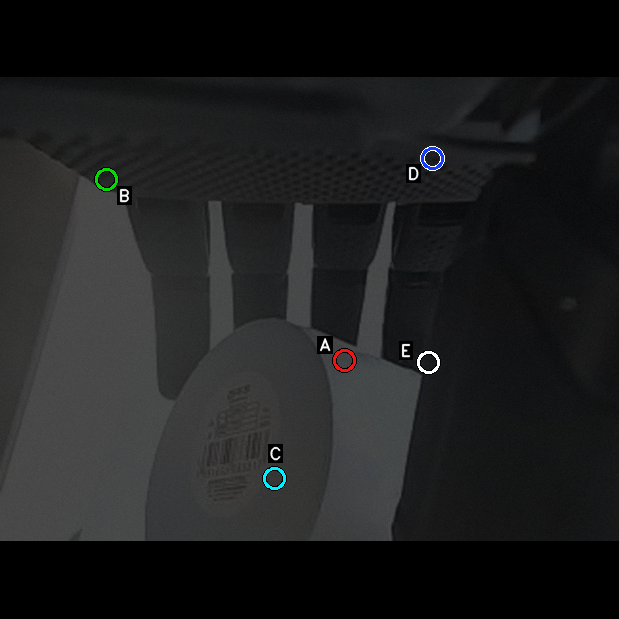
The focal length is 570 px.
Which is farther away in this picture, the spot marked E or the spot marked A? The spot marked A, by depth.
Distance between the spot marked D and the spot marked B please 5.1cm or so.
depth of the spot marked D Around 8.3cm.
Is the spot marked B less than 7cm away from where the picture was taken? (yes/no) no
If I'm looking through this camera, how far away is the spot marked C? 10.9cm.
